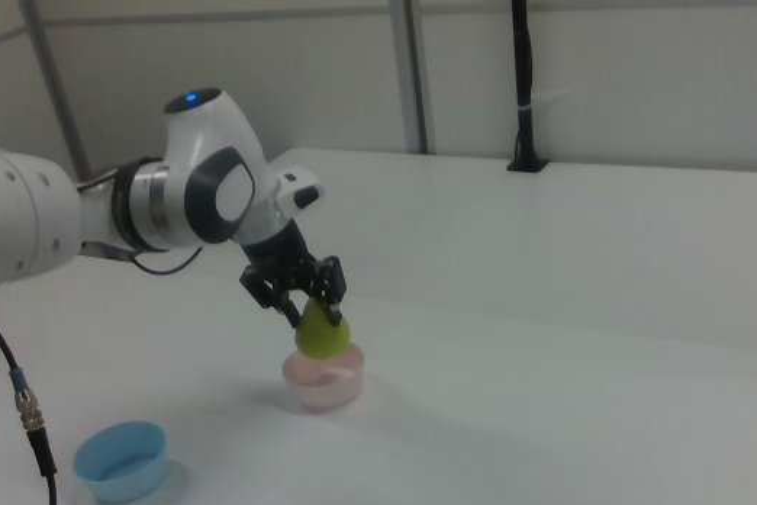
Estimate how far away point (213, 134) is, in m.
0.95
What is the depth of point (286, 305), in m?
1.19
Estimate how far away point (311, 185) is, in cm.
106.3
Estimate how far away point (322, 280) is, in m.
1.16
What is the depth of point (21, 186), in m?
0.71
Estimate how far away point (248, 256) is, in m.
1.09
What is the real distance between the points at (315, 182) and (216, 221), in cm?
17.0
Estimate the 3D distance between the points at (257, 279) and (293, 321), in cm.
8.0
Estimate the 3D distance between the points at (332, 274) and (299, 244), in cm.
5.6
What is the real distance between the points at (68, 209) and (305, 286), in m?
0.42
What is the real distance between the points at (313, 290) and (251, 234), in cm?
12.7
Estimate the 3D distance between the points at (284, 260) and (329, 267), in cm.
5.8
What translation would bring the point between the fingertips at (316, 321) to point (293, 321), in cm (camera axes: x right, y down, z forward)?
-3.2, 0.0, -0.2
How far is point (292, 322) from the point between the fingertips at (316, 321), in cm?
3.4
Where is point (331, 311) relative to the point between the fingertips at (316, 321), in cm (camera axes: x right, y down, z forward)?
2.3, -1.2, -3.5
